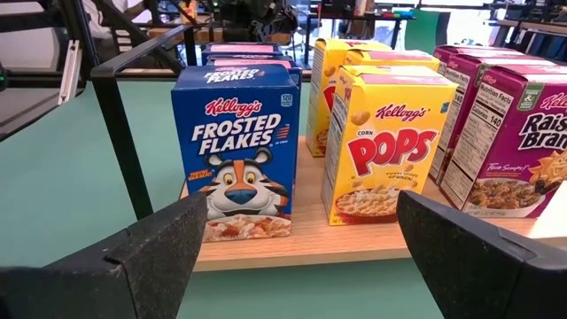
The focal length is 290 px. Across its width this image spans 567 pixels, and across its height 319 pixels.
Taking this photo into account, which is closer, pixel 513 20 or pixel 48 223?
pixel 48 223

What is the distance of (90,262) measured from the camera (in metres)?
0.06

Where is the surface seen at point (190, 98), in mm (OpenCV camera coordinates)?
(-51, -35, 160)

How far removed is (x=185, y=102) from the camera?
161mm

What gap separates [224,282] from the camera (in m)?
0.24

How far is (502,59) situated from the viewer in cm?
23.7

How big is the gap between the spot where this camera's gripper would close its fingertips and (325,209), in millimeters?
146

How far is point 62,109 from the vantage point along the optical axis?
1.815ft

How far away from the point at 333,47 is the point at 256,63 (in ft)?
0.32

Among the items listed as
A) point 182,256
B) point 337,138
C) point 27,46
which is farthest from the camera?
point 27,46

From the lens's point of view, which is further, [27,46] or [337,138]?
[27,46]

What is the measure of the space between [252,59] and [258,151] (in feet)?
0.25

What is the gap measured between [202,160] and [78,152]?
13.36 inches

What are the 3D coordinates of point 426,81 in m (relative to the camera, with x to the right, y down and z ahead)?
(0.094, -0.051, 0.184)

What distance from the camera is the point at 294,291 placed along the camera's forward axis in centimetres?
23.2

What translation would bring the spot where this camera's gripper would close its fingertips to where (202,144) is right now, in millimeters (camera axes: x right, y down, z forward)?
(-59, -28, 65)

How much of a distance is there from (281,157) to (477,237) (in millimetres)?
128

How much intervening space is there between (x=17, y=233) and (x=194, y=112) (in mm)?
254

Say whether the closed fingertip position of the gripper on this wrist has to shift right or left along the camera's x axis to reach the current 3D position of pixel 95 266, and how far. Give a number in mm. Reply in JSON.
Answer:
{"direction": "left", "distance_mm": 48}

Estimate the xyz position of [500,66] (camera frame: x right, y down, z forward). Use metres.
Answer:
(0.166, -0.071, 0.214)

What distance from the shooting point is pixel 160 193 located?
0.34 meters

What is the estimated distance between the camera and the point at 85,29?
61.3 cm

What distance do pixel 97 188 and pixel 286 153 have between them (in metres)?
0.28

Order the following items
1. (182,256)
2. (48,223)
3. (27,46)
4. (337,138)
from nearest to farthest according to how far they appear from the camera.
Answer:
1. (182,256)
2. (337,138)
3. (48,223)
4. (27,46)

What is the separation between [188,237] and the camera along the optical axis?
89 mm

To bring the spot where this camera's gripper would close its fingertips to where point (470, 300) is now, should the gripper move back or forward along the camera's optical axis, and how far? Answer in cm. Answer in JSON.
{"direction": "back", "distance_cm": 3.8}

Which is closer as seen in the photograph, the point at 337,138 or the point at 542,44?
the point at 337,138
